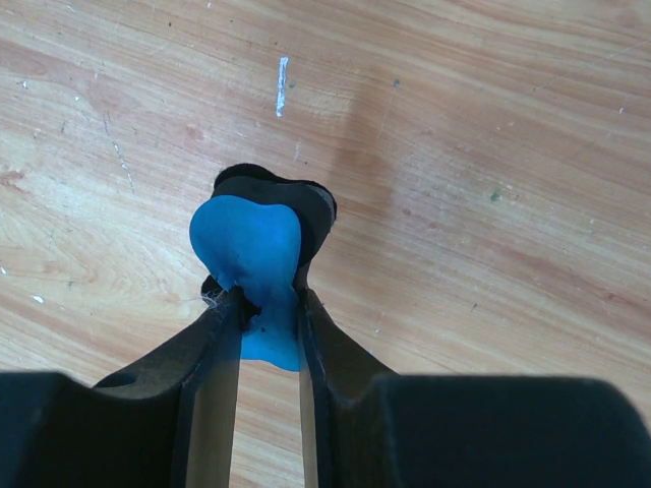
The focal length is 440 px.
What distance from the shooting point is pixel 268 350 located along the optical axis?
148mm

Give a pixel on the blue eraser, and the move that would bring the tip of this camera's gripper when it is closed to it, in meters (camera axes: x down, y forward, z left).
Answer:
(253, 248), offset (-0.017, -0.031, 0.001)

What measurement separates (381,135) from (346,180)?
1.01 inches

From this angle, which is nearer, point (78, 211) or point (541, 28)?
point (541, 28)

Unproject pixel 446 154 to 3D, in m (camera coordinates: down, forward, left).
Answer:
(-0.040, 0.198, -0.053)

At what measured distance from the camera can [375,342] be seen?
0.747 feet

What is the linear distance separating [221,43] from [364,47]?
0.211 feet

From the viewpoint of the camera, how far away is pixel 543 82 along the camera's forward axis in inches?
7.32

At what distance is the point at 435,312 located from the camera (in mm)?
220

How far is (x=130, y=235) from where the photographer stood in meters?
0.225

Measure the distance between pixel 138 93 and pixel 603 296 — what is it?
23.7 centimetres

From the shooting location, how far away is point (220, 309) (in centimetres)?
11.7

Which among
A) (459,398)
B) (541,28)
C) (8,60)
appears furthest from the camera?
(8,60)

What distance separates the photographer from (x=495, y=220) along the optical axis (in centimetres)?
20.4

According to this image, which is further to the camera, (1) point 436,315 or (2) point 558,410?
(1) point 436,315

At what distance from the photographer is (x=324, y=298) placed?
0.224 meters

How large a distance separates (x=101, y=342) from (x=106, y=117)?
0.129m

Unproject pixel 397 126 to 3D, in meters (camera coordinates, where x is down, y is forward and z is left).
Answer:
(-0.052, 0.196, -0.031)
